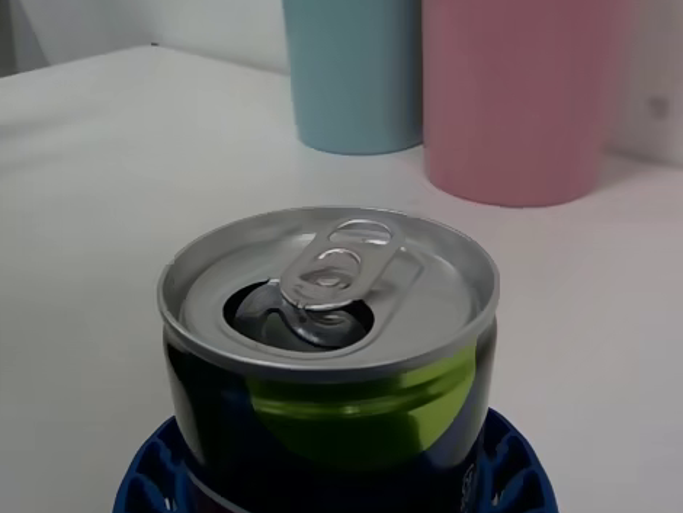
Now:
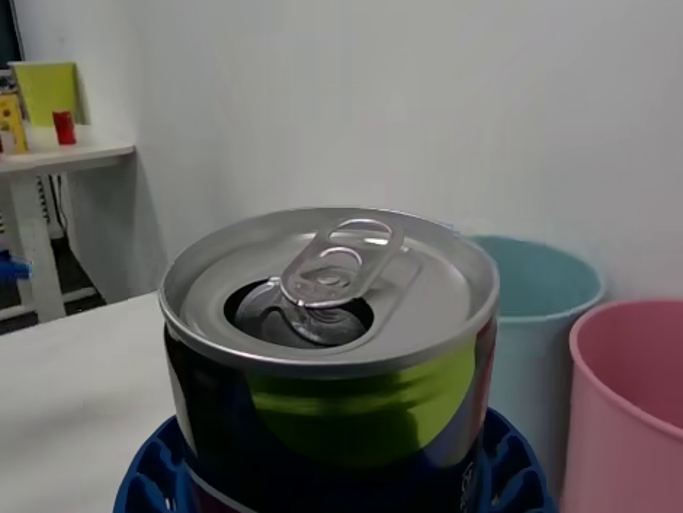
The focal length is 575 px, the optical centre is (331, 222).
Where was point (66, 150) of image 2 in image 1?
out of view
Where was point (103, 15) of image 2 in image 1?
out of view
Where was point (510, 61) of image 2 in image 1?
out of view
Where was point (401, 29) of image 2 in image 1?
out of view
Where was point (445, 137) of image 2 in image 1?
out of view
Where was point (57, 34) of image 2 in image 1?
out of view
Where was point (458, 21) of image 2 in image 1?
out of view
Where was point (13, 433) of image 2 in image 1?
out of view
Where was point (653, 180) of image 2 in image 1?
out of view
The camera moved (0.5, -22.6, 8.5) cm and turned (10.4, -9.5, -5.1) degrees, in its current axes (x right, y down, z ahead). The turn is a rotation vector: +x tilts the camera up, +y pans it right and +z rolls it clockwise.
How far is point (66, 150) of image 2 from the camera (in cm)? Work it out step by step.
Same point in image 1: out of view, so can't triangulate
Depth by eye ≈ 155.5 cm
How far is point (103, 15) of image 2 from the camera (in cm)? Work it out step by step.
Same point in image 1: out of view, so can't triangulate
Depth by eye ≈ 150.2 cm
